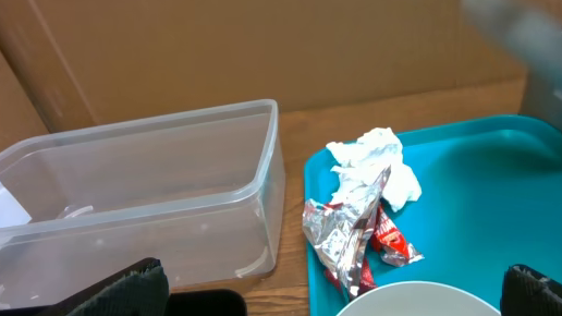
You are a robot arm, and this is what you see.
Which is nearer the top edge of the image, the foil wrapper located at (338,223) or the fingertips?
The foil wrapper located at (338,223).
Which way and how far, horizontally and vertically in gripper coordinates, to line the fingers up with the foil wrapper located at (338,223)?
0.1 inches to the right and 4.2 inches down.
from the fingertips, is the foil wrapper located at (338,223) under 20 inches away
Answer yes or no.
Yes.
